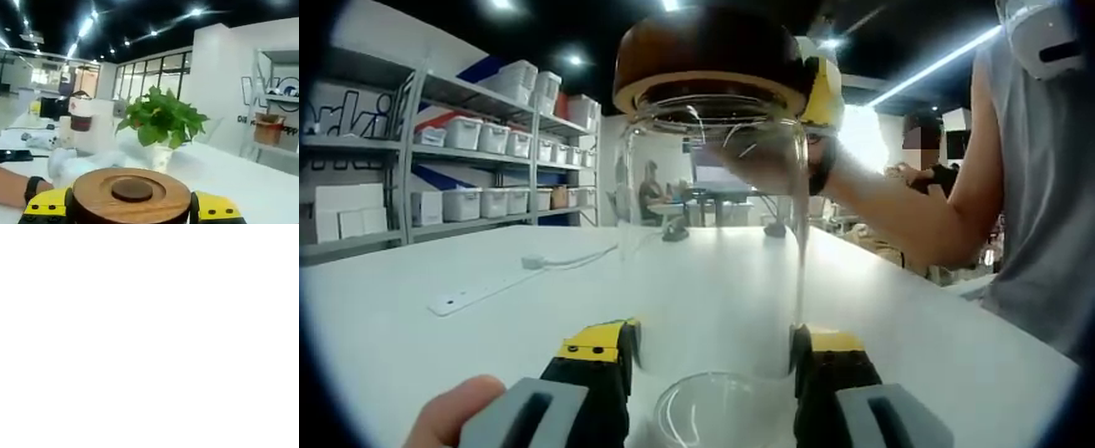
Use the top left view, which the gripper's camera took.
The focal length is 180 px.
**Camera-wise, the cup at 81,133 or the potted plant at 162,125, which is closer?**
The cup

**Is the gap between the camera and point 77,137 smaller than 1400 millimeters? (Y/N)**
Y

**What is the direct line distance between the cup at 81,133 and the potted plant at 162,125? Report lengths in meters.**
0.301 meters

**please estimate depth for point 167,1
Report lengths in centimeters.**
283.2 centimeters

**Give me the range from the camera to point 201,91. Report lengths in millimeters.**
3312 millimeters

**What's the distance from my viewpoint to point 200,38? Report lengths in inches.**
132.4 inches

